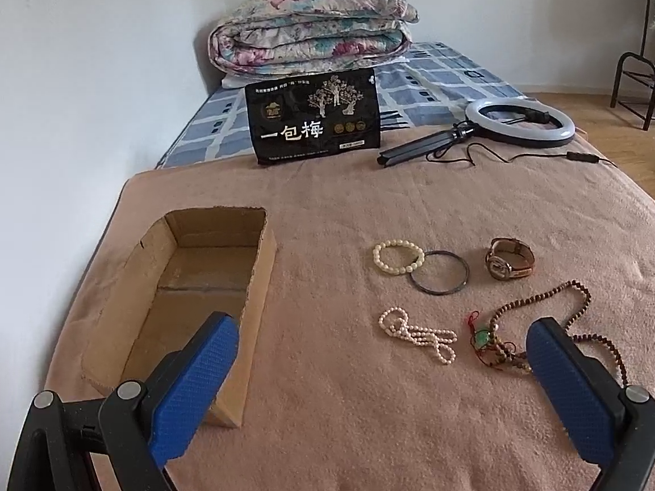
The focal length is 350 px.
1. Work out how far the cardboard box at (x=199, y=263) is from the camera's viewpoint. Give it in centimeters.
42 centimeters.
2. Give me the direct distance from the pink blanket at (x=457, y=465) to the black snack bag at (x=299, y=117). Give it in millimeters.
570 millimeters.
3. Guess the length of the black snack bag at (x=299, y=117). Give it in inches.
9 inches.
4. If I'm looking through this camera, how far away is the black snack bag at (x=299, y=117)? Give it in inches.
24 inches.
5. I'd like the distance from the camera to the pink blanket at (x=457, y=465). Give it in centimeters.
23 centimeters.
